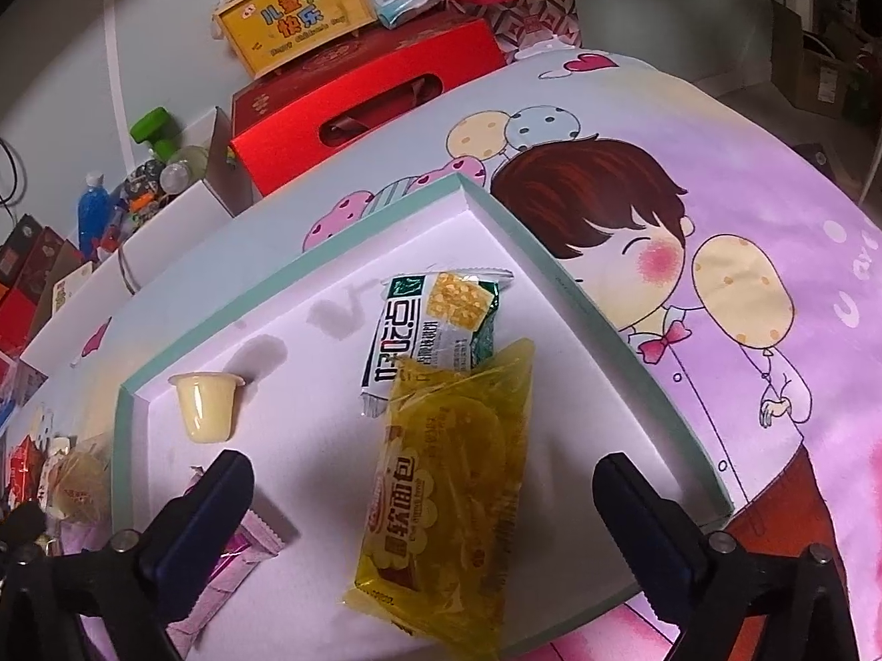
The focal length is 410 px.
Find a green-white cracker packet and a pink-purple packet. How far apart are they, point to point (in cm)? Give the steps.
Green-white cracker packet: pixel (433, 324), depth ≈ 18.4 cm
Pink-purple packet: pixel (243, 557), depth ≈ 16.5 cm
Offset across the image ≈ 14.6 cm
Depth offset = 18.4 - 16.5 = 1.9 cm
Distance = sqrt(offset across the image^2 + depth offset^2) = sqrt(14.6^2 + 1.9^2) = 14.7 cm
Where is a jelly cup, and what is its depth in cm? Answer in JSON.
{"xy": [206, 407], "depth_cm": 20.8}
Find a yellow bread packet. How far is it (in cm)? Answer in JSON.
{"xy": [453, 477], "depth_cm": 12.9}
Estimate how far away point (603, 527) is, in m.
0.138
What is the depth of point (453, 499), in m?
0.125
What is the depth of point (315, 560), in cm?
16.9
